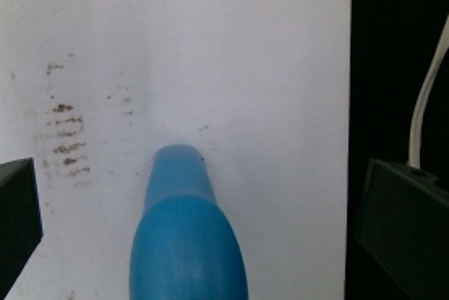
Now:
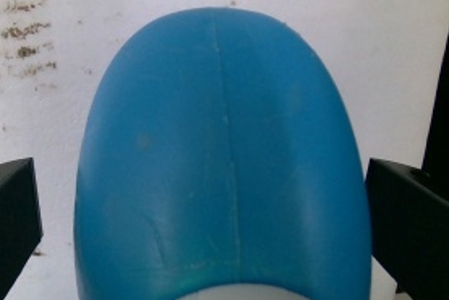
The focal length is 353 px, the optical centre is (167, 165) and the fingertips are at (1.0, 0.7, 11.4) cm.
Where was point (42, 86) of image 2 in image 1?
[79, 183]
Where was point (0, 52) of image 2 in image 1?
[52, 162]
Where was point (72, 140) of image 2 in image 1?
[100, 218]
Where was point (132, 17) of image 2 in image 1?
[140, 138]
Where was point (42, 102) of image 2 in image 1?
[79, 194]
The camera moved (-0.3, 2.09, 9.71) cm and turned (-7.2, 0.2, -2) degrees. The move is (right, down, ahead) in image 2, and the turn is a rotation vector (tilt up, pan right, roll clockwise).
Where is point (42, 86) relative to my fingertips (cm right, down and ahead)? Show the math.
In image 1: (79, 183)
Lens distortion: small
Corrected for the turn = (79, 183) rotated by (7.2, -0.2, 2) degrees = (78, 135)
Disparity in y = 135 - 86 = 49 px
Pixels from centre = 135 - 165 = -30 px
Depth = (focal length * move down - pixels from centre * move ahead) / disparity = (353 * 2.09 - (-30) * 9.71) / 49 = (737.77 - (-291.3)) / 49 = 1029.07 / 49 = 21.0 cm
Right of the camera = (x - centre x) * depth / focal length = (42 - 167) * 21.0 / 353 = -7.4 cm
Down from the camera = (y - centre y) * depth / focal length = (86 - 165) * 21.0 / 353 = -4.7 cm
Offset = (right, down, depth) - fingertips = (-7.4, -4.7, 21.0) - (1.0, 0.7, 11.4) = (-8.4, -5.4, 9.6) cm
Is that point where the fingertips would close? no
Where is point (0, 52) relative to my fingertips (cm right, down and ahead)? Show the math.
In image 1: (52, 162)
Lens distortion: small
Corrected for the turn = (52, 162) rotated by (7.2, -0.2, 2) degrees = (50, 113)
Disparity in y = 113 - 52 = 61 px
Pixels from centre = 113 - 165 = -52 px
Depth = (focal length * move down - pixels from centre * move ahead) / disparity = (353 * 2.09 - (-52) * 9.71) / 61 = (737.77 - (-504.92)) / 61 = 1242.69 / 61 = 20.4 cm
Right of the camera = (x - centre x) * depth / focal length = (0 - 167) * 20.4 / 353 = -9.7 cm
Down from the camera = (y - centre y) * depth / focal length = (52 - 165) * 20.4 / 353 = -6.5 cm
Offset = (right, down, depth) - fingertips = (-9.7, -6.5, 20.4) - (1.0, 0.7, 11.4) = (-10.7, -7.2, 9.0) cm
Is that point where the fingertips would close? no
